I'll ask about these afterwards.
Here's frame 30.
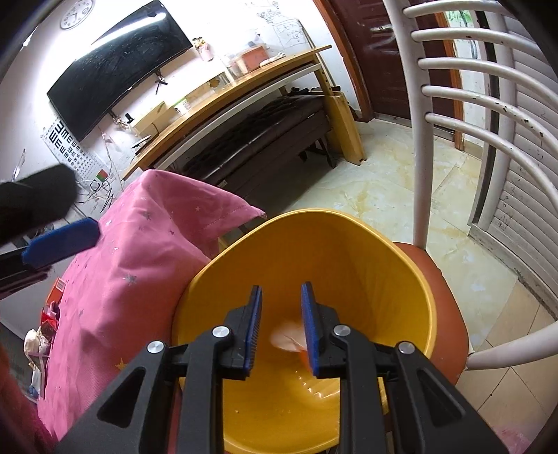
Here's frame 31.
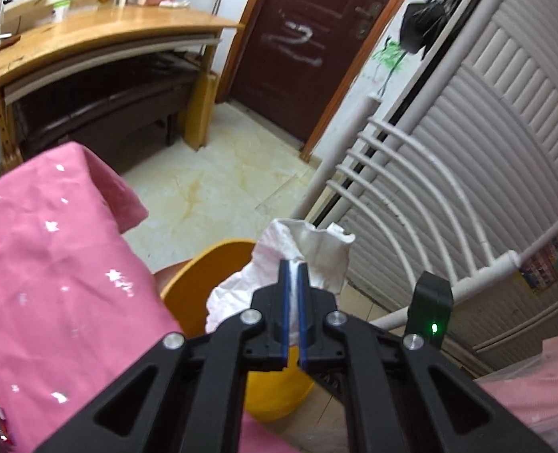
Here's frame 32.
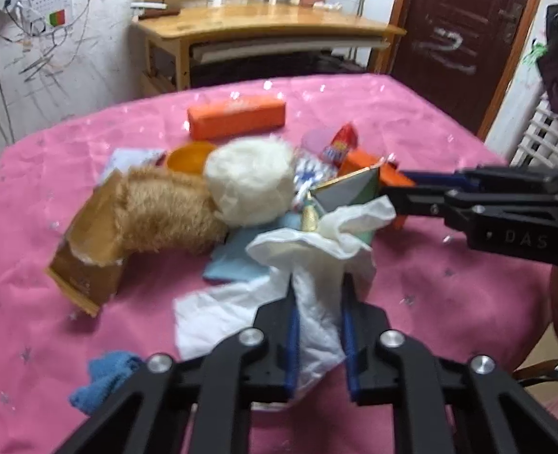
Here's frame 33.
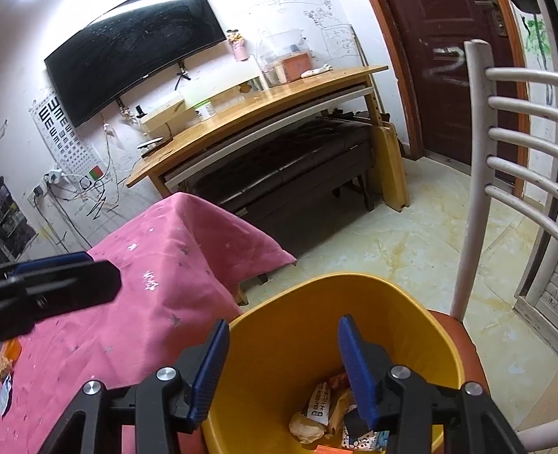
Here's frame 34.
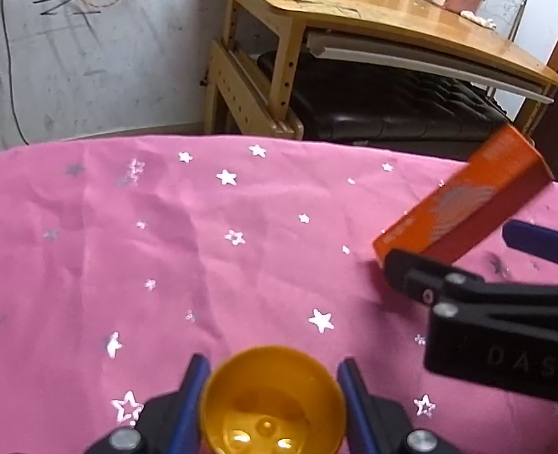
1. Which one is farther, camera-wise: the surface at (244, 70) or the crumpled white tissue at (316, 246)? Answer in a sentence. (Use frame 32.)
The surface at (244, 70) is more distant.
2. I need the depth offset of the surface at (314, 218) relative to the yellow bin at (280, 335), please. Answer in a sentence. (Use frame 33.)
The surface at (314, 218) sits 120.3 centimetres further back.
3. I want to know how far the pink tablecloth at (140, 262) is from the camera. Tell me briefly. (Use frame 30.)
16.2 centimetres.
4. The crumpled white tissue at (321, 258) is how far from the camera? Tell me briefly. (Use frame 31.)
About 13.4 centimetres.
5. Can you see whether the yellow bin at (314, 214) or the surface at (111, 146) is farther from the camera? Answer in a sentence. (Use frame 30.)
That would be the surface at (111, 146).
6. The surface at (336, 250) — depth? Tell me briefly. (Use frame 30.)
24.4 centimetres from the camera.
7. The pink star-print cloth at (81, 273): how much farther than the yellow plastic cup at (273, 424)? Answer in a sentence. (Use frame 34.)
The pink star-print cloth at (81, 273) is 5.3 centimetres farther back.
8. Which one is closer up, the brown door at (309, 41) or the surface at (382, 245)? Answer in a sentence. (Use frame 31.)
The surface at (382, 245) is the nearer one.
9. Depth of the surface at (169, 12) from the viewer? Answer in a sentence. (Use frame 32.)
Its depth is about 88.2 centimetres.
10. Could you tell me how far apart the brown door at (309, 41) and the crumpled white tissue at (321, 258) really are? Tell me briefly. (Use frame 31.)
Roughly 159.0 centimetres in a straight line.
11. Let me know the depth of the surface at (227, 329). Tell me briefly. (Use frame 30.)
Approximately 7.9 centimetres.
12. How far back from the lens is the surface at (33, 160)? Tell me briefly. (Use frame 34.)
Maybe 20.4 centimetres.
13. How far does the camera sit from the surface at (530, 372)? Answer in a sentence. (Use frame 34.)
That's 8.6 centimetres.
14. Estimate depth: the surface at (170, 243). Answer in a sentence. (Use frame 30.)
The depth is 21.4 centimetres.
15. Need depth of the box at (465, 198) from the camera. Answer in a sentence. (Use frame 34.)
I'd estimate 15.1 centimetres.
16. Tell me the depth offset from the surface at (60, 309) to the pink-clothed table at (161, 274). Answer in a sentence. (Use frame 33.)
It's 13.7 centimetres deeper.
